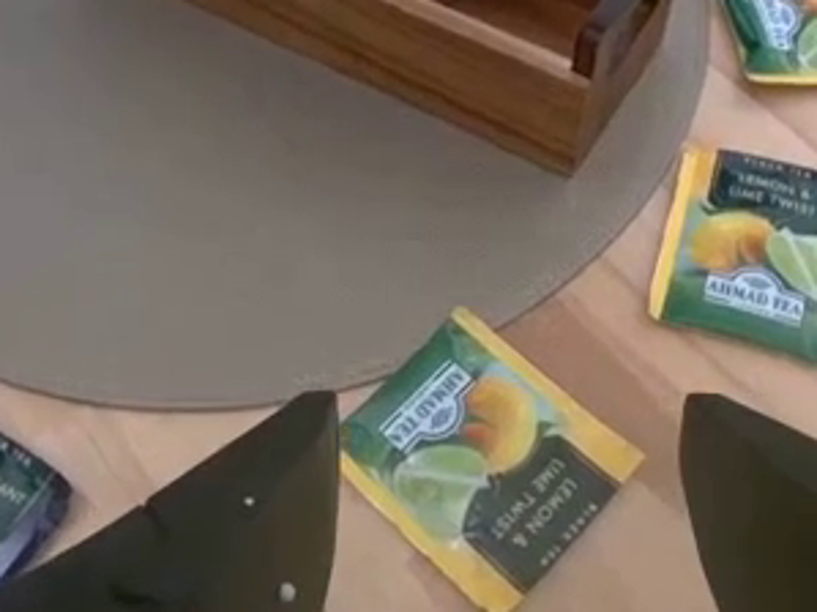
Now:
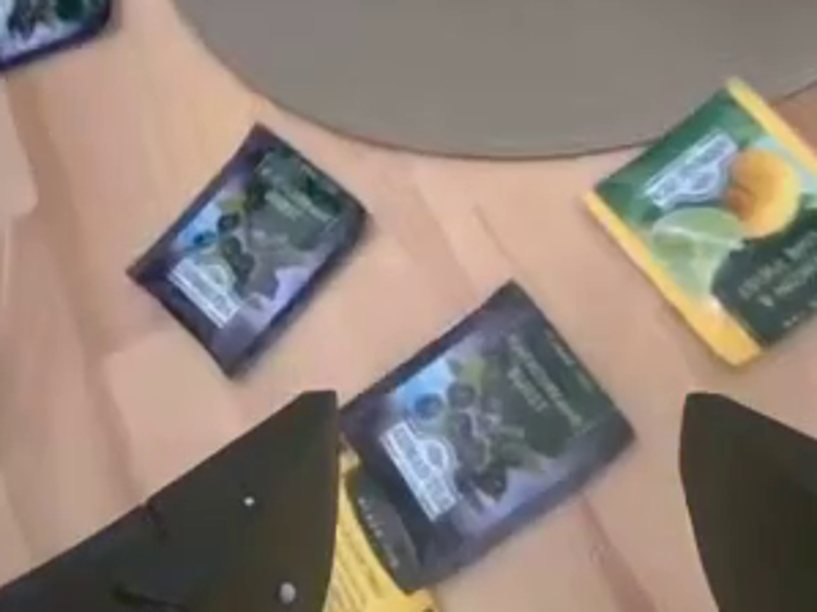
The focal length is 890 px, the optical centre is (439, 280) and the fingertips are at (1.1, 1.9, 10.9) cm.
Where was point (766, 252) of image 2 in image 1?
[513, 487]
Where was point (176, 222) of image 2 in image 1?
out of view
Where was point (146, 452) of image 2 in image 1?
out of view
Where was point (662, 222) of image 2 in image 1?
[405, 466]
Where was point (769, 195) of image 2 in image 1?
[508, 425]
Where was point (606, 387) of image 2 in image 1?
out of view
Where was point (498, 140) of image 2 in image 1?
[215, 390]
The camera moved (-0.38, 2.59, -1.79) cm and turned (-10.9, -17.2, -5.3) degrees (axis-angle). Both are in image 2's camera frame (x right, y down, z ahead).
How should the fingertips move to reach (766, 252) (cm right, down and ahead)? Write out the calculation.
In image 1: (513, 487)
Lens distortion: small
Without the rotation = (513, 487) rotated by (10.9, 17.2, 5.3) degrees = (779, 340)
Parallax in y = 340 - 252 = 88 px
Pixels from centre = 340 - 280 = 60 px
Depth = (focal length × move down - pixels from centre × move ahead) / parallax = (890 × 2.59 - 60 × (-1.79)) / 88 = (2305.1 - (-107.4)) / 88 = 2412.5 / 88 = 27.4 cm
Right of the camera = (x - centre x) × depth / focal length = (766 - 439) × 27.4 / 890 = 10.1 cm
Down from the camera = (y - centre y) × depth / focal length = (252 - 280) × 27.4 / 890 = -0.9 cm
From the fingertips = (right, down, depth) - fingertips = (10.1, -0.9, 27.4) - (1.1, 1.9, 10.9) = (9.0, -2.8, 16.5) cm
Would closing now pinch that exact spot? no
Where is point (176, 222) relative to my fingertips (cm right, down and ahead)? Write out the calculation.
In image 1: out of view, so can't triangulate
Estimated depth ≈ 33.6 cm
Right of the camera = (x - centre x) × depth / focal length = (176 - 439) × 33.6 / 890 = -9.9 cm
Down from the camera = (y - centre y) × depth / focal length = (222 - 280) × 33.6 / 890 = -2.2 cm
From the fingertips = (right, down, depth) - fingertips = (-9.9, -2.2, 33.6) - (1.1, 1.9, 10.9) = (-11.0, -4.1, 22.7) cm
Would closing now pinch that exact spot? no
